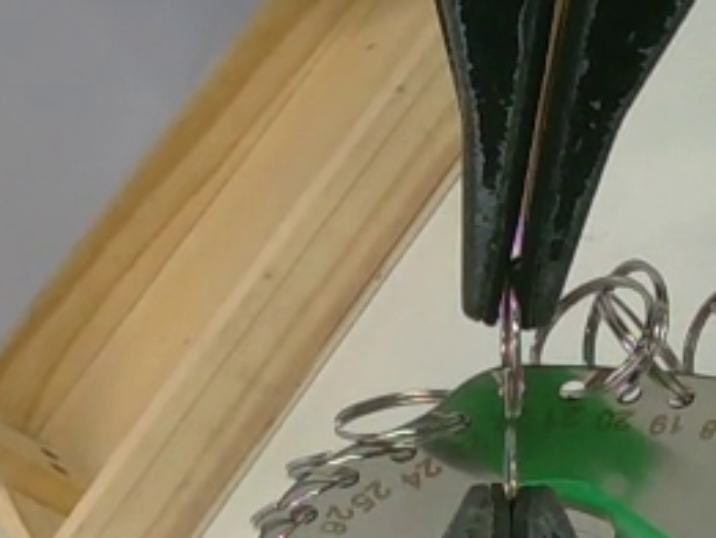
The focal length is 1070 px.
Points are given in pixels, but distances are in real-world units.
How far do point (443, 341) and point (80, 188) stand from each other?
15.32 inches

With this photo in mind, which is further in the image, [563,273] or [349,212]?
[349,212]

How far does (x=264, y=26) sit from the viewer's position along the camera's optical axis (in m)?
0.696

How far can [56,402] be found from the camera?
0.669 metres

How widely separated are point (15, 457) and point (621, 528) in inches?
17.26

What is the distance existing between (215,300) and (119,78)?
24.8 centimetres

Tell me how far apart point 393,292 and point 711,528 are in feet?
1.063

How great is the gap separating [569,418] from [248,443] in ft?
1.151

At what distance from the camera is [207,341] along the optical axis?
480 mm

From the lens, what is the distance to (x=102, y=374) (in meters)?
0.657

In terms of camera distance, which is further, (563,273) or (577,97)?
(563,273)

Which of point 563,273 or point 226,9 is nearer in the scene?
point 563,273

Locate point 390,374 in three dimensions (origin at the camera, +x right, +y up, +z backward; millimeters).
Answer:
(15, -46, -463)

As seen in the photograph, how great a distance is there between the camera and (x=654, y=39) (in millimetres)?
114

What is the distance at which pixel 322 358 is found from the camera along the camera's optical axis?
503 millimetres

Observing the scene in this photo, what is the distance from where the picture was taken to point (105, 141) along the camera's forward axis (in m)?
0.779

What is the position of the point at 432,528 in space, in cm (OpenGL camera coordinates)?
(1.2, -4.1, -16.5)

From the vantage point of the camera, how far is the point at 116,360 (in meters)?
0.656

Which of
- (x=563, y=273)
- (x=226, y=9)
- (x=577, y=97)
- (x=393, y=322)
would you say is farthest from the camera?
(x=226, y=9)

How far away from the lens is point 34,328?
0.670 metres

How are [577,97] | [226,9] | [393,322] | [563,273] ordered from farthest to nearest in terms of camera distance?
[226,9]
[393,322]
[563,273]
[577,97]

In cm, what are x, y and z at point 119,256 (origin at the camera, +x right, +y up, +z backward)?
(-14.1, 0.6, -68.2)
